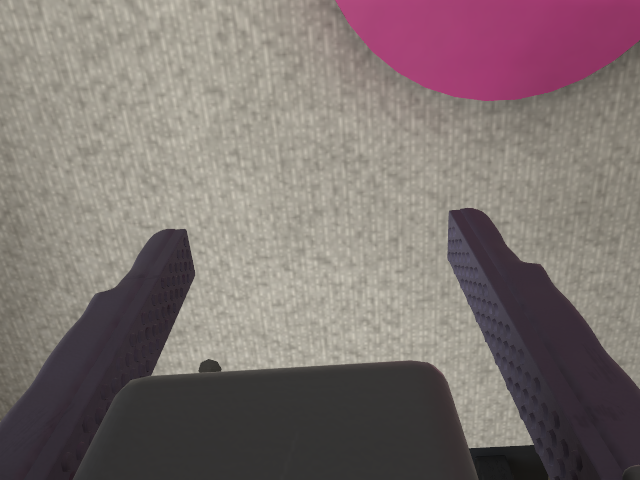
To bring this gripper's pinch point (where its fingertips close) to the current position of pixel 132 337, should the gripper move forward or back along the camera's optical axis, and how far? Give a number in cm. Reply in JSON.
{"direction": "back", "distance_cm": 5.2}

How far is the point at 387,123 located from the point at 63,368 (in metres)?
0.144

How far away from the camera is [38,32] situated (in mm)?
192

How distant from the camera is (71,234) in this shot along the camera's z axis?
22.6 centimetres

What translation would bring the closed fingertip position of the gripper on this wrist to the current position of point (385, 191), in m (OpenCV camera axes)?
(0.027, -0.021, 0.048)

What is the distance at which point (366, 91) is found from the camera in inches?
7.86

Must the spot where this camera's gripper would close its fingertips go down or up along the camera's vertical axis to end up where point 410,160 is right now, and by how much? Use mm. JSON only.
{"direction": "up", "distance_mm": 32}

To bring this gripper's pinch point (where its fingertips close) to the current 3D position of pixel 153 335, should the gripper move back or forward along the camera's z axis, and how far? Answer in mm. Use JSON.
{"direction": "back", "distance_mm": 38}

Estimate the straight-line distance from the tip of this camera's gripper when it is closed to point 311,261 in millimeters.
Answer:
63

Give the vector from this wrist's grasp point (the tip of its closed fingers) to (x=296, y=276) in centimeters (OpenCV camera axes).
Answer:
(-1.0, 1.5, 6.5)

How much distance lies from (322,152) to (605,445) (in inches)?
5.98

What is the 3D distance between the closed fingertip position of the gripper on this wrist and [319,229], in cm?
5.6

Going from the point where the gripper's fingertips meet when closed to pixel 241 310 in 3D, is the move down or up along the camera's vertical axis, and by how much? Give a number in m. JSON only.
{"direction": "down", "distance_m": 0.031}

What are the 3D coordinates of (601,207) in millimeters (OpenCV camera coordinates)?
(116, -13, 219)

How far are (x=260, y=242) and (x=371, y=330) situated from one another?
0.218 feet

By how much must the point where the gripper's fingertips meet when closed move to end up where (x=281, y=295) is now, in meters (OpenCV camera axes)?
(-0.017, 0.024, 0.069)

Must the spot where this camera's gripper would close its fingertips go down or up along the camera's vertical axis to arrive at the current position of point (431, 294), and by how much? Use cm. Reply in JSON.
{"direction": "down", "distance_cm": 2.3}

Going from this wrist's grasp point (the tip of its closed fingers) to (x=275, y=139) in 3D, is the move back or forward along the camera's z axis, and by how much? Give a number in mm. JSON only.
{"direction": "forward", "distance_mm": 39}

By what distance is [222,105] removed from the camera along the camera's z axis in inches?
7.96

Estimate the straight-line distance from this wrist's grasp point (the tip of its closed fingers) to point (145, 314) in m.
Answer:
0.062
